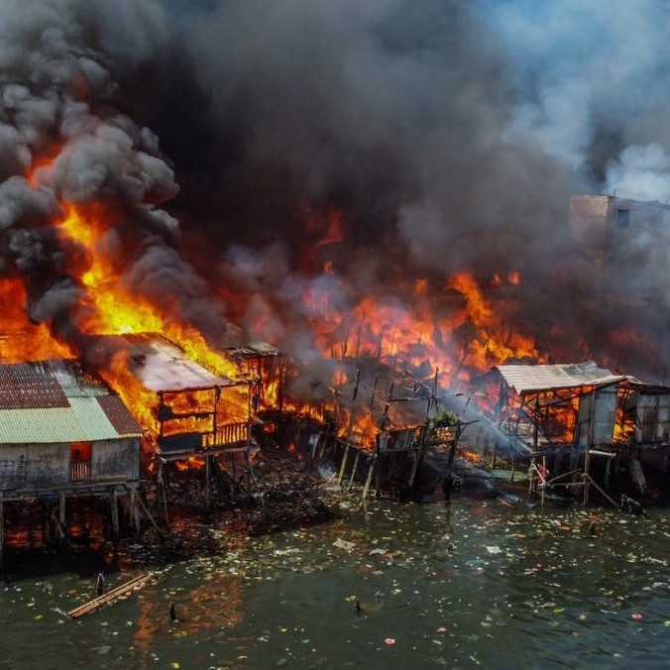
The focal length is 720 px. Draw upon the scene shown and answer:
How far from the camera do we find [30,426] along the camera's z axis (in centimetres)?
2505

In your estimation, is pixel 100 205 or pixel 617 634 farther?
pixel 100 205

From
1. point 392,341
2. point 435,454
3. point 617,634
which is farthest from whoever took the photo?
point 392,341

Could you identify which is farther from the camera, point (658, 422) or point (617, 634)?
point (658, 422)

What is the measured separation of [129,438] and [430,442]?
13.6 meters

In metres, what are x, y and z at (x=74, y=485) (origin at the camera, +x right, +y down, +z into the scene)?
(-8.89, 5.13, 24.75)

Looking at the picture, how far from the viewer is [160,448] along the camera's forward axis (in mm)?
27203

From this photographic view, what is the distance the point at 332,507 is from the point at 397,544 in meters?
3.91

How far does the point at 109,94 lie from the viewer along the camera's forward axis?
134ft

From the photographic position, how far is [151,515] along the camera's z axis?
26219 mm

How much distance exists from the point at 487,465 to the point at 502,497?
11.6ft

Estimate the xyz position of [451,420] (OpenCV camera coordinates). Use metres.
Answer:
(5.55, 4.08, 34.50)

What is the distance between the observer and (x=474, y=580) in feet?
79.7

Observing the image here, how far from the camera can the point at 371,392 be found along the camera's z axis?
120ft

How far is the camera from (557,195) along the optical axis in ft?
182

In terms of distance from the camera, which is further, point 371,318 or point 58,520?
point 371,318

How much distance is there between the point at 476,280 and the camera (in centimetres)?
5441

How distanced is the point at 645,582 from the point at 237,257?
34609 millimetres

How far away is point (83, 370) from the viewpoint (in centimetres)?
3075

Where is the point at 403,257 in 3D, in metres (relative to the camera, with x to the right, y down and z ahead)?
(5.39, -6.09, 56.72)

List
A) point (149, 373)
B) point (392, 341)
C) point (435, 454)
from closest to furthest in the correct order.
point (149, 373)
point (435, 454)
point (392, 341)

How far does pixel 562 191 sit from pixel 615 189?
7602 millimetres

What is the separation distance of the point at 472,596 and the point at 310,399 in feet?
50.6
